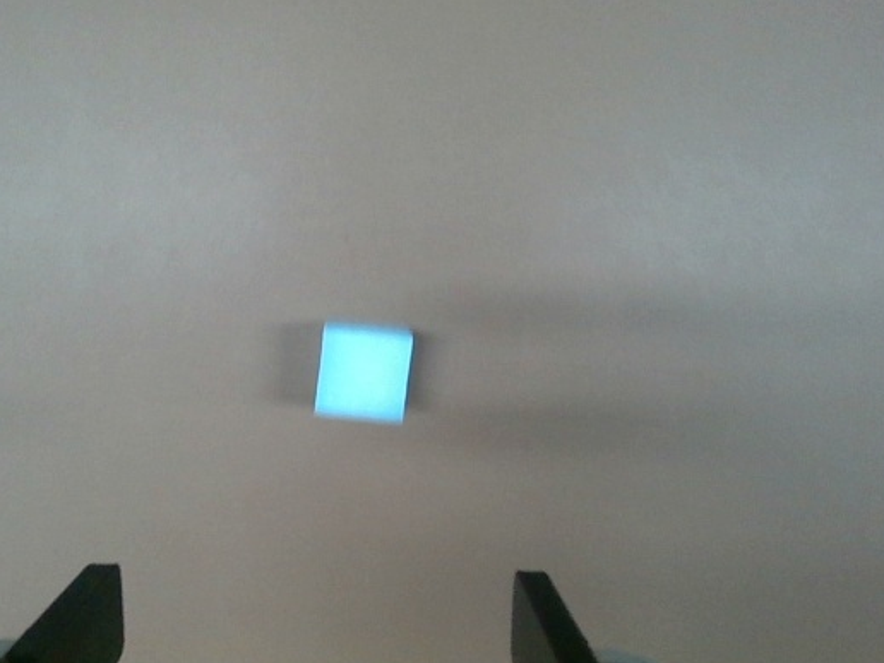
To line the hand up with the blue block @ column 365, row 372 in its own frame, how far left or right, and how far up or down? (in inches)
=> right 0.5 inches and up 1.0 inches
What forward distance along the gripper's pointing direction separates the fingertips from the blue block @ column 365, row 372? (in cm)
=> 29.3 centimeters
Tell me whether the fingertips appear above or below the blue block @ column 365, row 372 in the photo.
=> below
